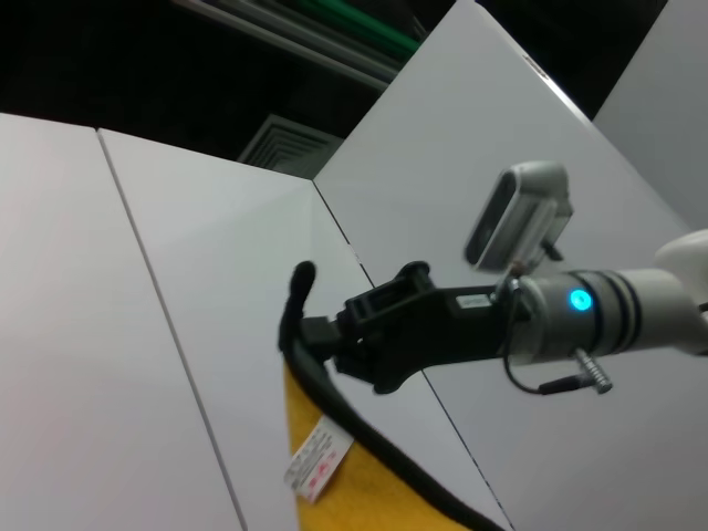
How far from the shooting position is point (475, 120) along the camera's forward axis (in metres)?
0.951

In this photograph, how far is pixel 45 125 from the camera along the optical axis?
835 mm

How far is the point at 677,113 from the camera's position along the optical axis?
1255 millimetres

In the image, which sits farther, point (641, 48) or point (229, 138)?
point (229, 138)

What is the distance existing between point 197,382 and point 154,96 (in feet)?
6.758

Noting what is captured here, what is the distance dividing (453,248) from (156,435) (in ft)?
1.596

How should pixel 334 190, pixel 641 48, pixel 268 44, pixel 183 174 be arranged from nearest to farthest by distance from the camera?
pixel 183 174
pixel 334 190
pixel 641 48
pixel 268 44

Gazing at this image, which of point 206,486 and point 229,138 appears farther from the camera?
point 229,138

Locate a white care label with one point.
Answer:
[318,458]

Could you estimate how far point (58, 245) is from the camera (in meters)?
0.718

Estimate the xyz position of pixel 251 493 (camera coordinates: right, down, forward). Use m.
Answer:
(-0.090, 0.211, 0.637)

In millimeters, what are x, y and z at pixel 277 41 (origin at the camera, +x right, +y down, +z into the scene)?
(-242, -789, 2340)

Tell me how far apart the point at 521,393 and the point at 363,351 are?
1.497ft

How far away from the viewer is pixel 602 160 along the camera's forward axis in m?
0.819

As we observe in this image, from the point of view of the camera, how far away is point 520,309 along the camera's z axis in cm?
42.7

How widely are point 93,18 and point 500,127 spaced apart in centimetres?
175.5

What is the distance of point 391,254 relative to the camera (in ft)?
3.323

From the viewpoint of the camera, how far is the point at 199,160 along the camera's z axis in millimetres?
977
